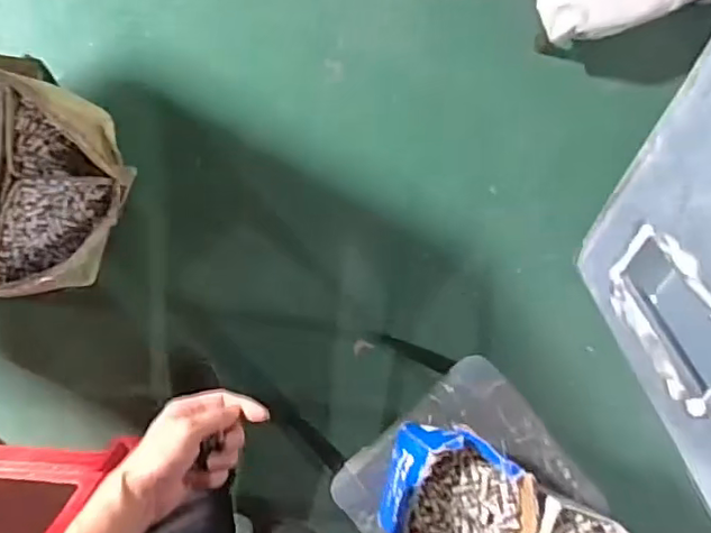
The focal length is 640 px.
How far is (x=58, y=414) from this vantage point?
45.20 inches

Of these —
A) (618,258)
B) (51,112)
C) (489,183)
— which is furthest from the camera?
(489,183)

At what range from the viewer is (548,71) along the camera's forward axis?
50.27 inches

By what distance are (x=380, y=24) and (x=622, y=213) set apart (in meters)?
0.770

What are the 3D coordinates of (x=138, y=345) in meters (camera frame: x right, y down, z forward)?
(-0.421, 0.151, 1.204)

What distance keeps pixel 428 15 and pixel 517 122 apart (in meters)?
0.276

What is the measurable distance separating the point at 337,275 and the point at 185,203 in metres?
0.331

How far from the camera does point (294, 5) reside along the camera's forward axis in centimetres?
121.7

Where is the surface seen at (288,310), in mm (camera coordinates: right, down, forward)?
(-141, 85, 1285)

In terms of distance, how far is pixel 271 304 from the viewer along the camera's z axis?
4.193 feet

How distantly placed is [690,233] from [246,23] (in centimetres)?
87.9

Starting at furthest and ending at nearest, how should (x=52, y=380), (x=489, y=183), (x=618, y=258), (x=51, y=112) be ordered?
1. (x=489, y=183)
2. (x=52, y=380)
3. (x=51, y=112)
4. (x=618, y=258)

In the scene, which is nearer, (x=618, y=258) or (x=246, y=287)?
(x=618, y=258)

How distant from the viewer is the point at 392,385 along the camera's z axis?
128.0cm

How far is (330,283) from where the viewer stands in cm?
128.8

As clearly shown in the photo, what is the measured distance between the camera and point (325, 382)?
4.238ft

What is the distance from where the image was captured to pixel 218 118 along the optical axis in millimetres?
1211

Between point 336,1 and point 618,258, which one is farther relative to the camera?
point 336,1

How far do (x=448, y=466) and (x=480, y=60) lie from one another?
2.727 feet

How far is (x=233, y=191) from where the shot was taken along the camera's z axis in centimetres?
123.8

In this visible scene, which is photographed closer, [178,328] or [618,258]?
[618,258]

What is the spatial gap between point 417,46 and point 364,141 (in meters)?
0.217

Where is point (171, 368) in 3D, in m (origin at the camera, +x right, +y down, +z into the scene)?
(-0.359, 0.195, 1.215)
